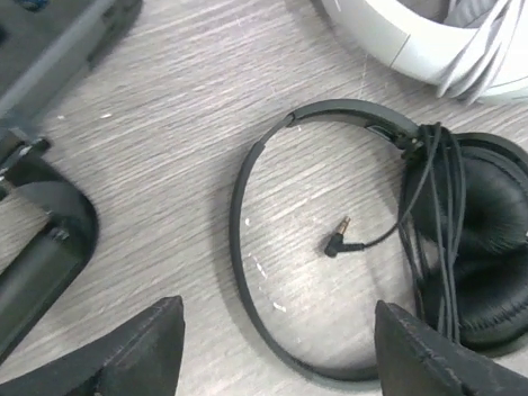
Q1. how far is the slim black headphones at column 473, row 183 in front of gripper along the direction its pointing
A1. 4.0 in

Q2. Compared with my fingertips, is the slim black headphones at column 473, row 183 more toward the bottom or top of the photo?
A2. Top

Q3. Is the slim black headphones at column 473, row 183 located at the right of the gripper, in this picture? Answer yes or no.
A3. Yes

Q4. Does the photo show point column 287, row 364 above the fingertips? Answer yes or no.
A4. No

